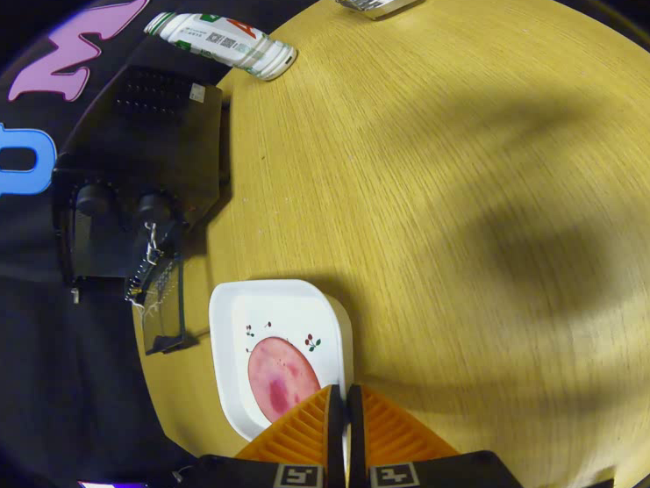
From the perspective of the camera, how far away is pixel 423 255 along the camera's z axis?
14.9cm

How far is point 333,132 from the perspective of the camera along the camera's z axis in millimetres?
204

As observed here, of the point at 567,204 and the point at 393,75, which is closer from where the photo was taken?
the point at 567,204

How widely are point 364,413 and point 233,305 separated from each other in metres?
0.174

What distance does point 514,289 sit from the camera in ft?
0.369

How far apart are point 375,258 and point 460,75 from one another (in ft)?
0.482

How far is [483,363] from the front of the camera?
118 millimetres

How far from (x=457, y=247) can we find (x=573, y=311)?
0.070 m

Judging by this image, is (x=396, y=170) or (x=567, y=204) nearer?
(x=567, y=204)

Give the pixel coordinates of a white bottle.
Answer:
[220,39]

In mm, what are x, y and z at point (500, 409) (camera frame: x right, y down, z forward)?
(92, 99, 106)

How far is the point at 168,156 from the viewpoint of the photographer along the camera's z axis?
0.820 ft

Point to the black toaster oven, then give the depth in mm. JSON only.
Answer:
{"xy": [141, 173], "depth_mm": 227}

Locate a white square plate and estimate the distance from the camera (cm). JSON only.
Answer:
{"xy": [282, 313], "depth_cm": 20.0}

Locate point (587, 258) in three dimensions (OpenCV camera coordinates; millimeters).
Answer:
(114, 3, 87)

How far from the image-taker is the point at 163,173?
9.51 inches

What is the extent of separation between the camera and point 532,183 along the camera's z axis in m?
0.108

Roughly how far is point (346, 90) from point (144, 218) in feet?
0.741

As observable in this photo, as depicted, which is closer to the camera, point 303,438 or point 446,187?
point 303,438

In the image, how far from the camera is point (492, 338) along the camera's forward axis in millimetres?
117

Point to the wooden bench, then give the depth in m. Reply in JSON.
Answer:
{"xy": [483, 208], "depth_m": 0.126}
